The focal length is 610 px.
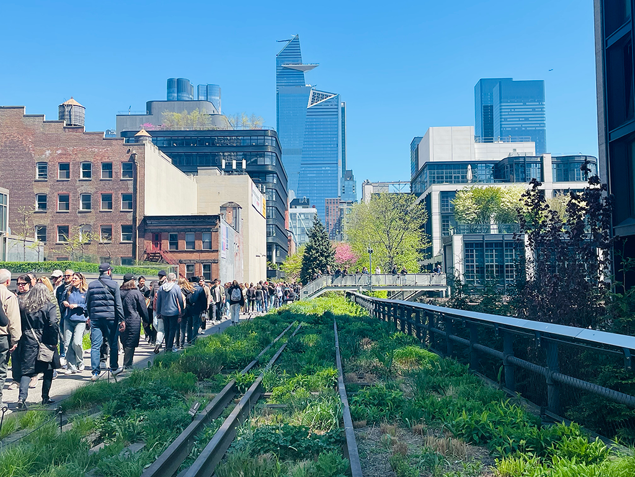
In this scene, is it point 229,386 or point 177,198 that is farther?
point 177,198

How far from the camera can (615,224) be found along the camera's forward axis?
62.3 ft

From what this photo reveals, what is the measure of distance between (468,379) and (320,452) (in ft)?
11.9

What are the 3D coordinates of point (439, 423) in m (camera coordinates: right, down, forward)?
(1.31, 1.98, 6.51)

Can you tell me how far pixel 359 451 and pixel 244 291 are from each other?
93.2 ft

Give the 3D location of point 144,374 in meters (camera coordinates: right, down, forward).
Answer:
(-2.75, 2.15, 9.63)

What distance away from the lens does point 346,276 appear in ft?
169

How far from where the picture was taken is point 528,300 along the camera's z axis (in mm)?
10406

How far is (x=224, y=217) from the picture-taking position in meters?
59.8

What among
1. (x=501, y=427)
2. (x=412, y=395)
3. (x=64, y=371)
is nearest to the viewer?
(x=501, y=427)

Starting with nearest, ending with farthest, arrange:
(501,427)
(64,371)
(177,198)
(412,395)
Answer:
(501,427) < (412,395) < (64,371) < (177,198)

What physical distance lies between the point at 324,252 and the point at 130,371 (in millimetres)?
65584

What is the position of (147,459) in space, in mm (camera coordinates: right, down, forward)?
(-1479, 1915, 5273)

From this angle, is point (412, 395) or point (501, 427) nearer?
point (501, 427)

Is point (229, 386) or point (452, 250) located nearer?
point (229, 386)

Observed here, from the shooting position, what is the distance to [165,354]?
12039 millimetres

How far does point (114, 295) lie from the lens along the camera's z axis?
1067 cm

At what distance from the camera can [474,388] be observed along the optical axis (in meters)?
7.95

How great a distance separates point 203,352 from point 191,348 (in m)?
1.27

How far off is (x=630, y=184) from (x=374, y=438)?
654 inches

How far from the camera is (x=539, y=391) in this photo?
7543 mm

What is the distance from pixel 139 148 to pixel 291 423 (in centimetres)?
5397

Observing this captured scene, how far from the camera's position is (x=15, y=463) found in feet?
16.4
